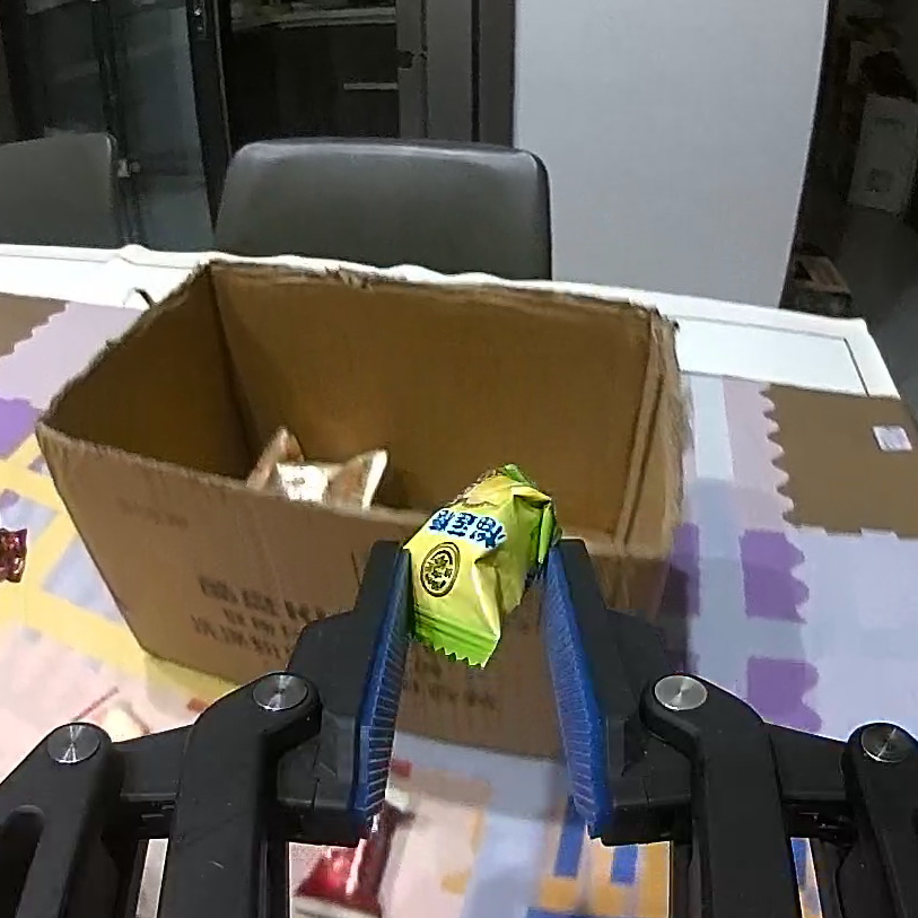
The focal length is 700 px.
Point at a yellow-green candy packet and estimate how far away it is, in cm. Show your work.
Pixel: (475, 556)
Edge pixels: (422, 528), (525, 586)
Size in the image = sqrt((525 - 422)**2 + (586 - 528)**2) = 118 px
Actual size ~ 1.9 cm
Depth = focal length * actual size / size in the image = 700 * 1.9 / 118 = 11.3 cm
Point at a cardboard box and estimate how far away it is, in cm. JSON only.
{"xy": [456, 377], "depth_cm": 33.7}
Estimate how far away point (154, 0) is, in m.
1.407
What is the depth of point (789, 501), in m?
0.403
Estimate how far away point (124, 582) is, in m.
0.261
